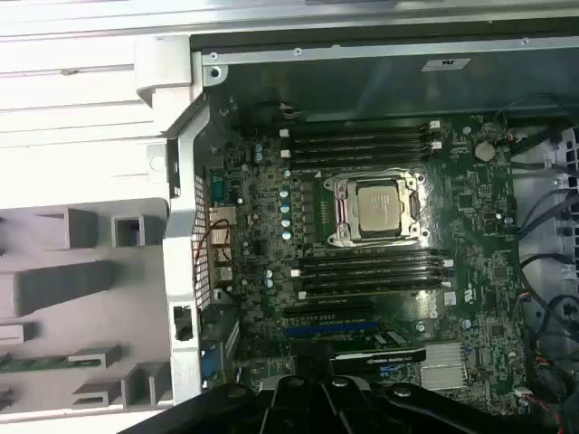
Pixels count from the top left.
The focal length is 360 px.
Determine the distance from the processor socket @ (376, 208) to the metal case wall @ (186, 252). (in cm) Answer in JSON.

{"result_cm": 20.9}

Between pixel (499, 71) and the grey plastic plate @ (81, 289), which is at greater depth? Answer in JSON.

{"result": "grey plastic plate @ (81, 289)"}

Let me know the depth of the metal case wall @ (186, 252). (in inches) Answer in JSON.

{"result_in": 8.1}

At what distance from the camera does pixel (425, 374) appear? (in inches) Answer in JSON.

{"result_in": 13.6}

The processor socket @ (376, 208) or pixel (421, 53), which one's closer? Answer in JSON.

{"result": "pixel (421, 53)"}

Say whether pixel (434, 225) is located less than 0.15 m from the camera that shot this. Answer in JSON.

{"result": false}

